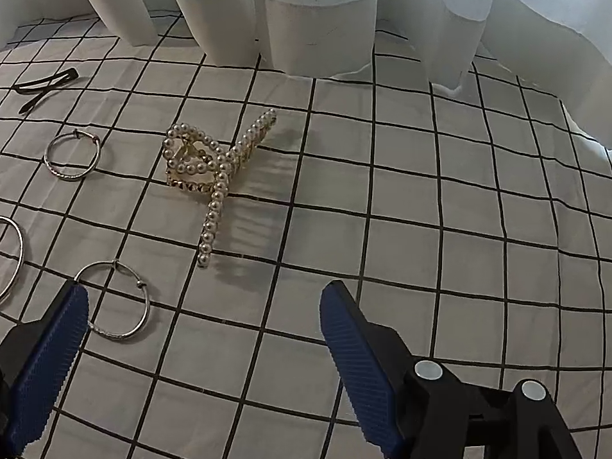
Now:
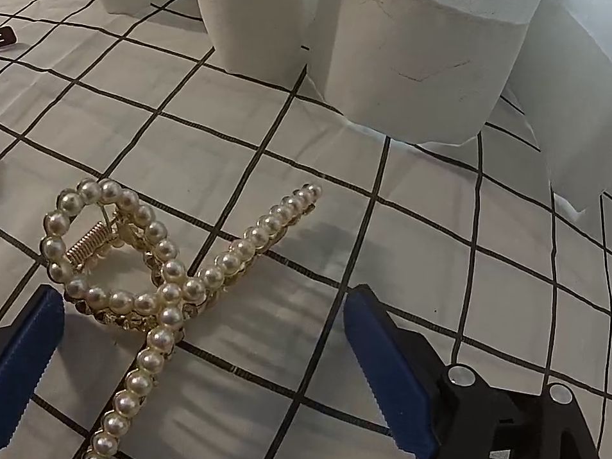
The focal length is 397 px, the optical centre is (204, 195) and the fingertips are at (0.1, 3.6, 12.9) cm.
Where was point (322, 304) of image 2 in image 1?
[292, 162]
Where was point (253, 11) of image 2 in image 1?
[223, 30]
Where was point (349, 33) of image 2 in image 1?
[274, 30]
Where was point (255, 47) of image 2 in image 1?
[229, 48]
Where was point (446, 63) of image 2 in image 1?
[325, 32]
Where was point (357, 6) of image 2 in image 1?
[273, 17]
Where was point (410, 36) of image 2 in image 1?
[301, 25]
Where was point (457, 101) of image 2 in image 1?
[339, 49]
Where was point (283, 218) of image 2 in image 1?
[261, 124]
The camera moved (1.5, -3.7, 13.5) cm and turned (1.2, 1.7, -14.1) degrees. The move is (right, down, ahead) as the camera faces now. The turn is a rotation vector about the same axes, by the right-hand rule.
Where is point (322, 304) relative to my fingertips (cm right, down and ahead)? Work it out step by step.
Match in image 1: (292, 162)
Lens distortion: too large to triangulate
Depth ~ 11.8 cm
Right of the camera ~ 3.7 cm
Down from the camera ~ 3.4 cm
From the fingertips = (right, down, depth) - fingertips = (3.7, 3.4, 11.8) - (0.1, 3.6, 12.9) = (3.6, -0.2, -1.1) cm
Would closing now pinch that exact spot? maybe
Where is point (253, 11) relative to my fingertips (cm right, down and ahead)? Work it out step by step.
Match in image 1: (223, 30)
Lens distortion: too large to triangulate
Depth ~ 15.2 cm
Right of the camera ~ 2.0 cm
Down from the camera ~ -7.7 cm
From the fingertips = (right, down, depth) - fingertips = (2.0, -7.7, 15.2) - (0.1, 3.6, 12.9) = (1.9, -11.3, 2.3) cm
Would closing now pinch that exact spot? no
